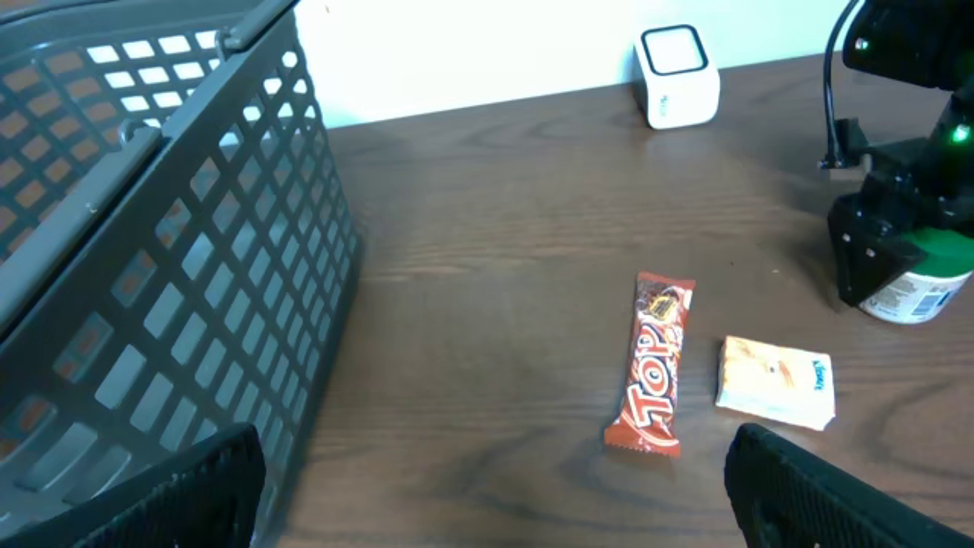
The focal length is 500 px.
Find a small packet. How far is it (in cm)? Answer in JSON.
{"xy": [776, 381], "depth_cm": 35.9}
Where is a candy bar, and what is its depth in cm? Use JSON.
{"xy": [655, 367], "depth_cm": 39.0}
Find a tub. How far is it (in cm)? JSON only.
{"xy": [918, 289], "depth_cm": 36.3}
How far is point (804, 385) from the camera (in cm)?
35.4
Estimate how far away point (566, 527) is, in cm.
34.2
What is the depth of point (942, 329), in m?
0.397
